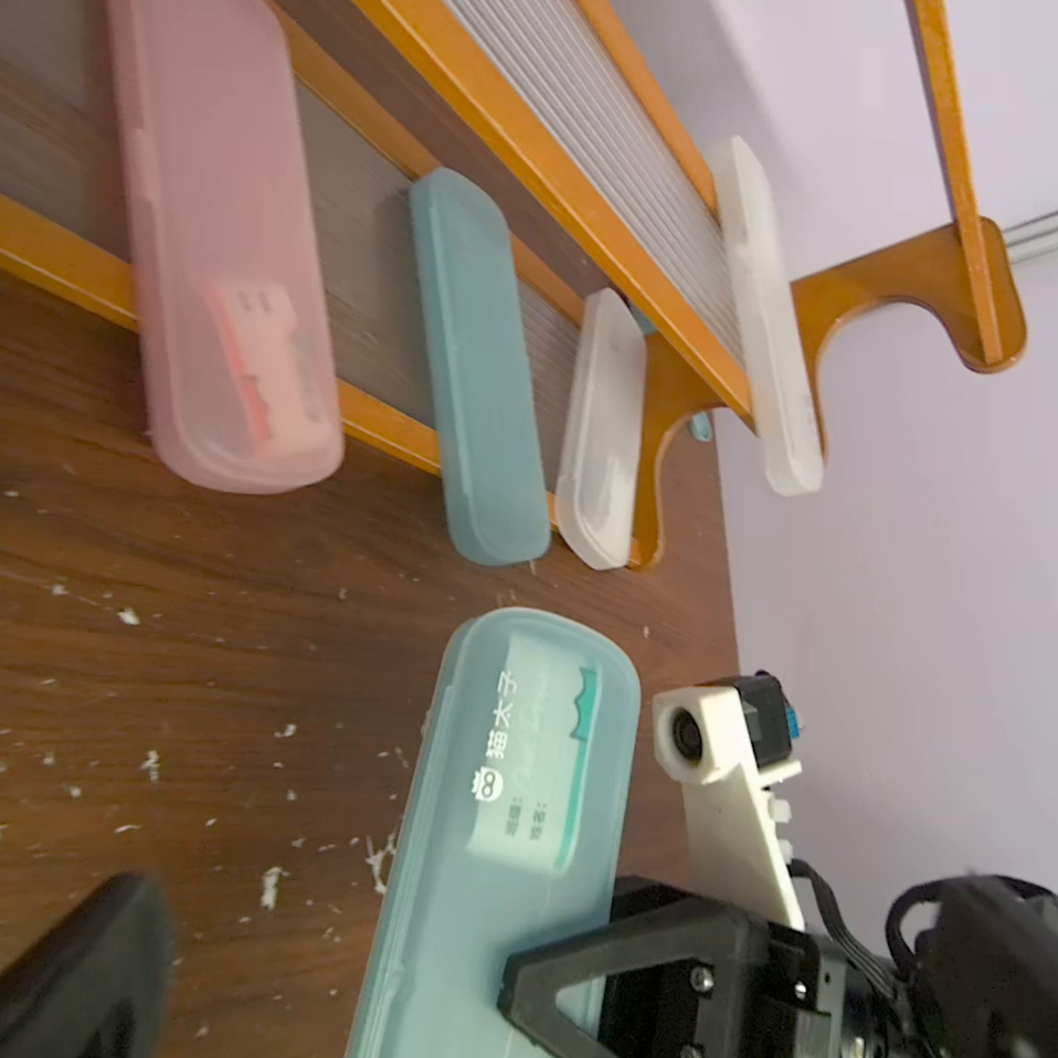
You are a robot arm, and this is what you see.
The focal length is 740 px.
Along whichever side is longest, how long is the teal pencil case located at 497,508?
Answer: I'd say 22.0 cm.
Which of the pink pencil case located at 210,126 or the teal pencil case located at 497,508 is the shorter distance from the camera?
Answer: The pink pencil case is closer.
